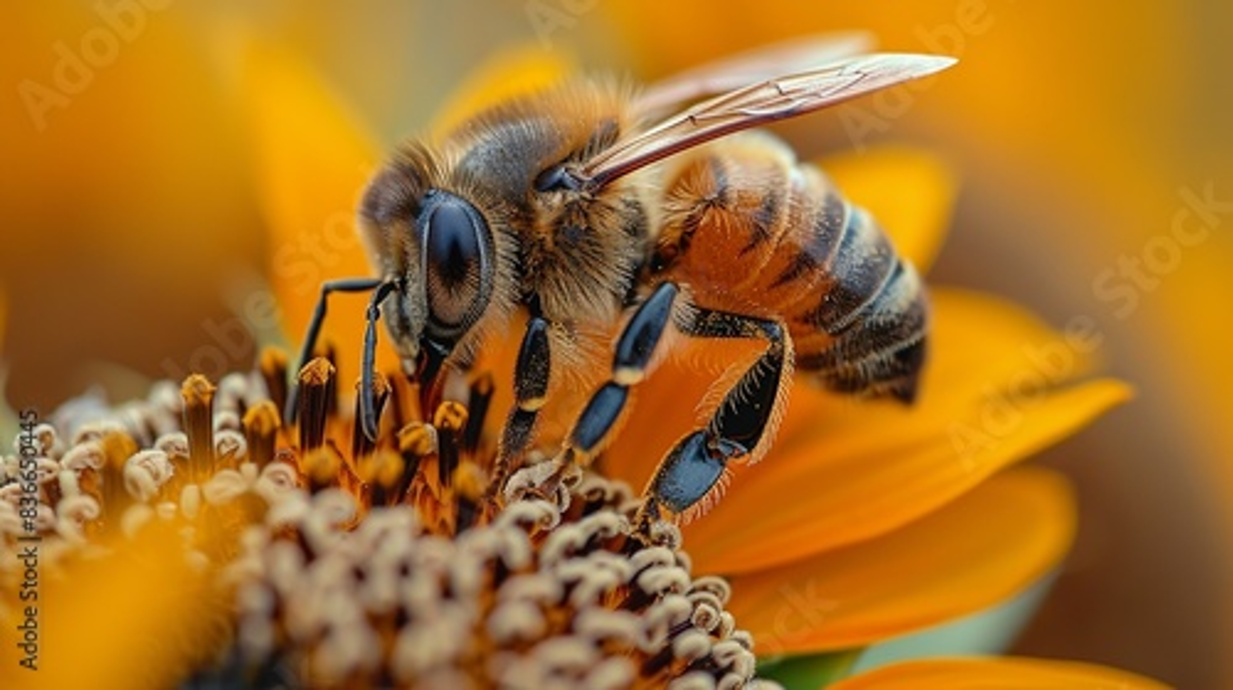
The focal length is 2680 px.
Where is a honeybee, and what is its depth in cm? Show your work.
Location: (639, 255)
Edge pixels: (324, 289), (891, 250)
Size in the image = √((891 - 324)² + (289 - 250)²) = 568 px
True size ≈ 1.2 cm
Depth = focal length · true size / size in the image = 2680 · 1.2 / 568 = 5.7 cm
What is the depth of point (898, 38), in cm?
8.4
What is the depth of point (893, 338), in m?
0.06
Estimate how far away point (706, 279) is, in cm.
5.9
